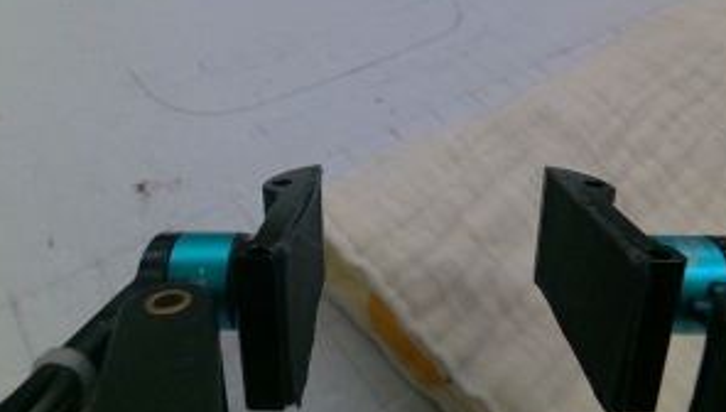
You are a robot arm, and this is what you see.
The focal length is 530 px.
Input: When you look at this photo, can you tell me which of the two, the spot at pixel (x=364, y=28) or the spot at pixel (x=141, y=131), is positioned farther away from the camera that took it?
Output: The spot at pixel (x=364, y=28).
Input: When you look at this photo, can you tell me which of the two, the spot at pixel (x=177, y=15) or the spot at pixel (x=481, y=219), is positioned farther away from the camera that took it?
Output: The spot at pixel (x=177, y=15).
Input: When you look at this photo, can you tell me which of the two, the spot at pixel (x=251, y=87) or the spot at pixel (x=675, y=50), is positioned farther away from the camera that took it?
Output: The spot at pixel (x=675, y=50).
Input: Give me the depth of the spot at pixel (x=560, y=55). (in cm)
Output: 22.4 cm.
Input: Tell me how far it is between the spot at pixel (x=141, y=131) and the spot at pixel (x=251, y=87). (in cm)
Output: 4.1 cm.
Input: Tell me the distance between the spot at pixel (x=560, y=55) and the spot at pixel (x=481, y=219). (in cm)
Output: 10.5 cm.
